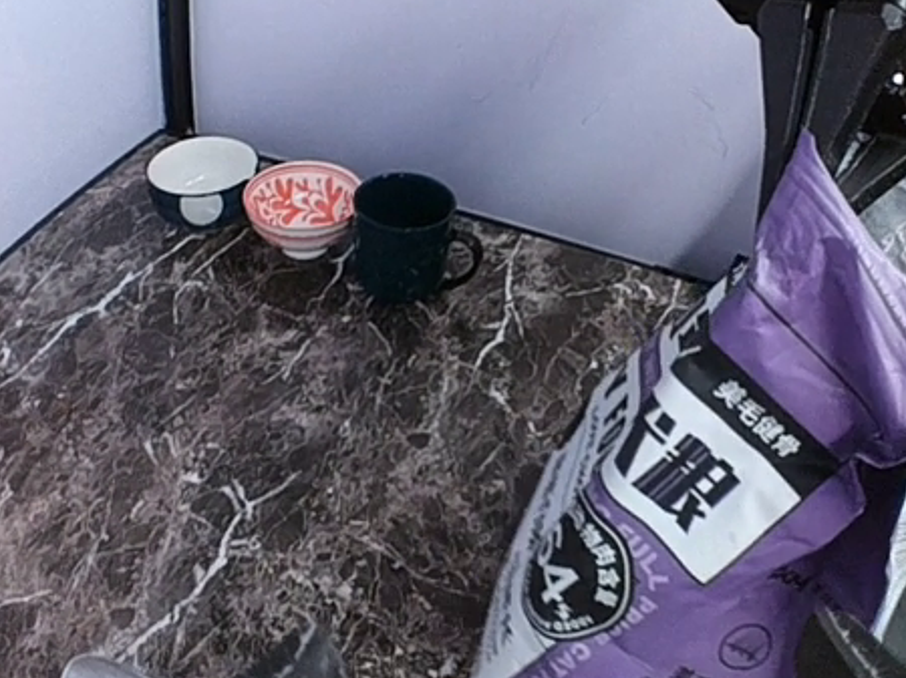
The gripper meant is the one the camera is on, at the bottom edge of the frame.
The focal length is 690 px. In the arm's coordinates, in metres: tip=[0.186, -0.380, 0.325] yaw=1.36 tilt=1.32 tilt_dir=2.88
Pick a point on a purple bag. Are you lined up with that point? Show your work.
Purple bag: at (641, 640)
Going straight down, the gripper lands: below the picture
Offset right in the picture ~ 0.048 m
Offset up in the picture ~ 0.053 m
Picture right, in the arm's axes = (cos(yaw), sin(yaw)) = (cos(1.36), sin(1.36)) = (0.209, 0.978)
Picture up, in the arm's axes = (-sin(yaw), cos(yaw)) = (-0.978, 0.209)
Move = offset right * picture right + offset up * picture up = 0.048 * (0.209, 0.978) + 0.053 * (-0.978, 0.209) = (-0.042, 0.058) m
Goal = tip + move = (0.186, -0.380) + (-0.042, 0.058) = (0.144, -0.322) m
Length of the move = sqrt((-0.042)**2 + 0.058**2) = 0.072 m
Lined up (within 0.02 m)? 0.072 >= 0.02, so no
